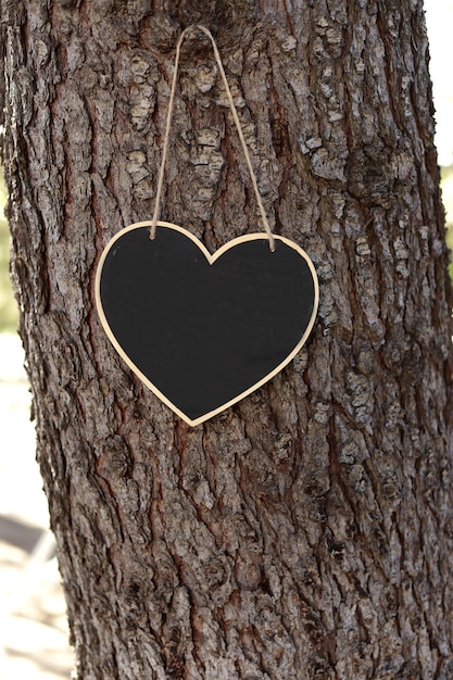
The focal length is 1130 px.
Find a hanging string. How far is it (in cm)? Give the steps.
Pixel: (237, 126)
Opposite edges: (187, 28), (272, 250)
Size in pixels = sqrt((272 - 187)^2 + (250 - 28)^2) = 238 px
Real size ≈ 20.4 cm
Distance from the camera = focal length * real size / size in pixels = 1130 * 20.4 / 238 = 96.9 cm
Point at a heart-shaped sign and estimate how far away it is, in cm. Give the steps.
Pixel: (204, 313)
Opposite edges: (96, 298), (311, 326)
Size in pixels = sqrt((311 - 96)^2 + (326 - 298)^2) = 217 px
Real size ≈ 19.0 cm
Distance from the camera = focal length * real size / size in pixels = 1130 * 19.0 / 217 = 98.9 cm
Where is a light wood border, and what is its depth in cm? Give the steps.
Pixel: (211, 261)
Opposite edges: (96, 298), (313, 324)
Size in pixels = sqrt((313 - 96)^2 + (324 - 298)^2) = 219 px
Real size ≈ 19.0 cm
Distance from the camera = focal length * real size / size in pixels = 1130 * 19.0 / 219 = 98.0 cm
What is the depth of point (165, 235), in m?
0.98
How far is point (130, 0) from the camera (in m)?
0.95
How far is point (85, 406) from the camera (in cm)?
103.9
